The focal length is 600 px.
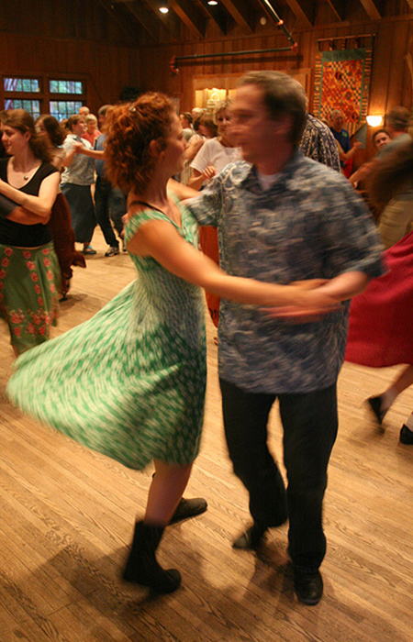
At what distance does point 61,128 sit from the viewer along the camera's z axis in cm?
391

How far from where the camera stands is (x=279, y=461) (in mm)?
2729

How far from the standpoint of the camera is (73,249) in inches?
190

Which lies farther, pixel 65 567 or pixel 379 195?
pixel 65 567

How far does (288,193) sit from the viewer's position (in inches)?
58.5

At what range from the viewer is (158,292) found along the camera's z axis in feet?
5.34

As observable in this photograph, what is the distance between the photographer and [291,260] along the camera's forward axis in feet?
4.96

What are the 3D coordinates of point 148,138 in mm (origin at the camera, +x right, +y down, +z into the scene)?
(-152, -478, 1568)

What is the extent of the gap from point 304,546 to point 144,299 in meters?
0.86

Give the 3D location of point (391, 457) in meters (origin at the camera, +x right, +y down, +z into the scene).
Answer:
(0.83, 0.61, 2.71)

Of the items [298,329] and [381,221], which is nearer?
[298,329]

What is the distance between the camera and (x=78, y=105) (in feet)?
45.8

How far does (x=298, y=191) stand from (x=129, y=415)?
2.42 feet

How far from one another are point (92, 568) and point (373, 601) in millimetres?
914

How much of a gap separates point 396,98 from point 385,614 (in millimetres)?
9269

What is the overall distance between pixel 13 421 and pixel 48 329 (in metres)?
0.52

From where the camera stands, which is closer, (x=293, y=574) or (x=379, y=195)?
(x=379, y=195)

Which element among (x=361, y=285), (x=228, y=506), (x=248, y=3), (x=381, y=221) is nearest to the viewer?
(x=361, y=285)

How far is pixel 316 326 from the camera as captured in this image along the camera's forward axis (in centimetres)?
155

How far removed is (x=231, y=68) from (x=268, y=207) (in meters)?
11.6

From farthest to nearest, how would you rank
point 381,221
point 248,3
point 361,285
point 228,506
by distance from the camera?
point 248,3, point 381,221, point 228,506, point 361,285

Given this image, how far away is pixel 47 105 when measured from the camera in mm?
13391

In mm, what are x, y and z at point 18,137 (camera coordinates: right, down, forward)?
(-928, -910, 2971)
